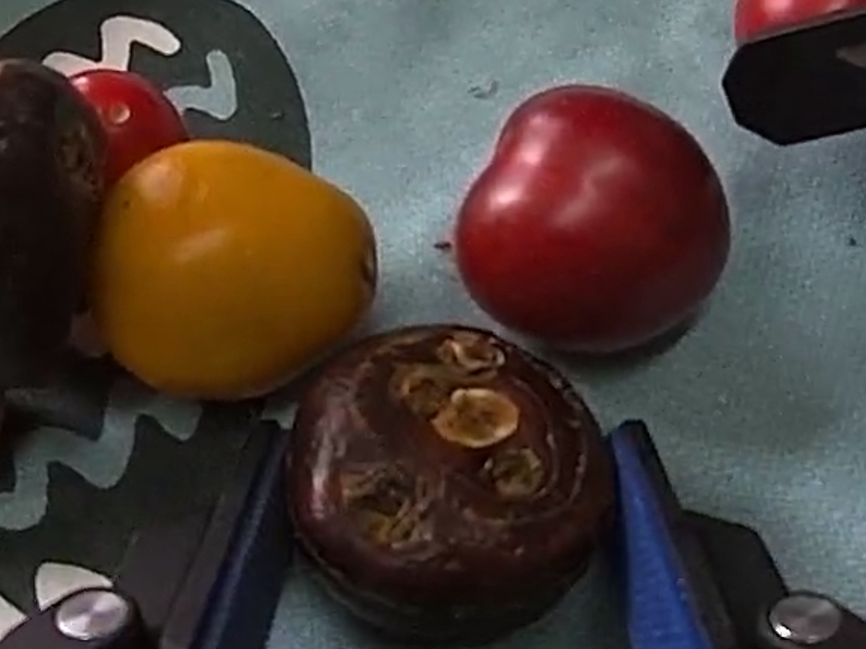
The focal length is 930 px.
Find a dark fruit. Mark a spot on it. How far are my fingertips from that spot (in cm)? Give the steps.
Where the fingertips would meet: pixel (444, 447), depth ≈ 13.1 cm
Dark fruit: pixel (448, 479), depth ≈ 10.6 cm
Forward = object depth - fingertip depth = 10.6 - 13.1 = -2.5 cm
Right of the fingertips ≈ 0.1 cm
Down from the fingertips ≈ -0.2 cm
Distance = sqrt(forward^2 + right^2 + down^2) = sqrt((-2.5)^2 + 0.1^2 + (-0.2)^2) = 2.5 cm
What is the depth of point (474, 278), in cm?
13.3
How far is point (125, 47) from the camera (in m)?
0.185
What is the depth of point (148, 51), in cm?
18.4
